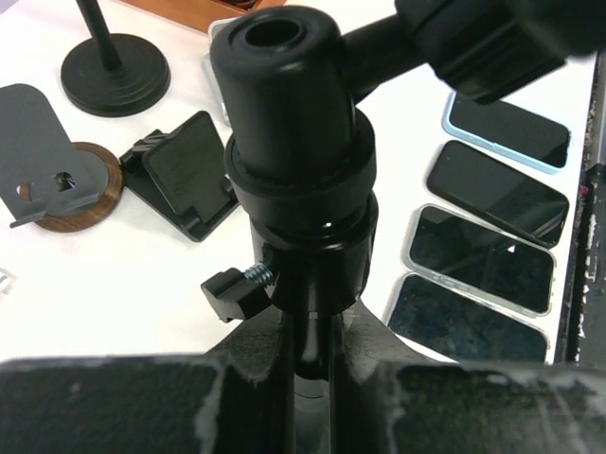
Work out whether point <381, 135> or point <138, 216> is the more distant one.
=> Point <381, 135> is further away.
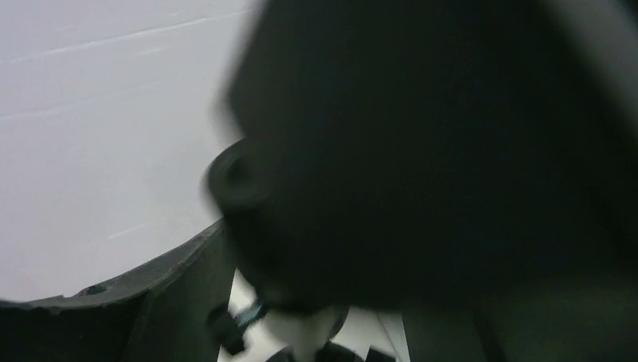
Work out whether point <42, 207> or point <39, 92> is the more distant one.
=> Point <42, 207> is further away.
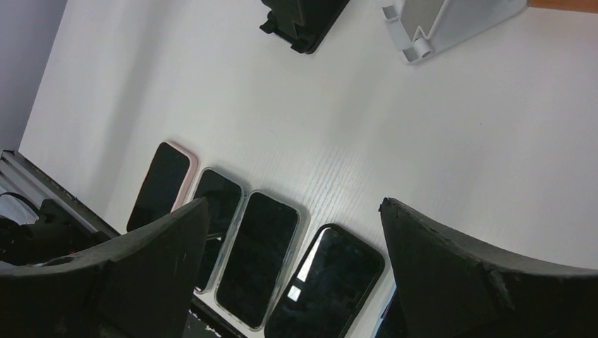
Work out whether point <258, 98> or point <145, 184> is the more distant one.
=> Point <145, 184> is further away.
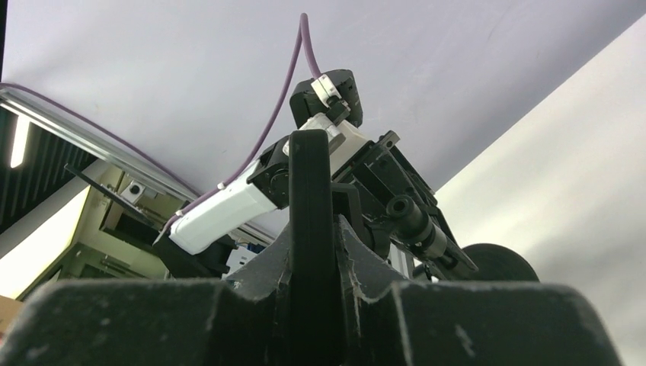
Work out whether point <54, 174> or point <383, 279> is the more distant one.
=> Point <54, 174> is further away.
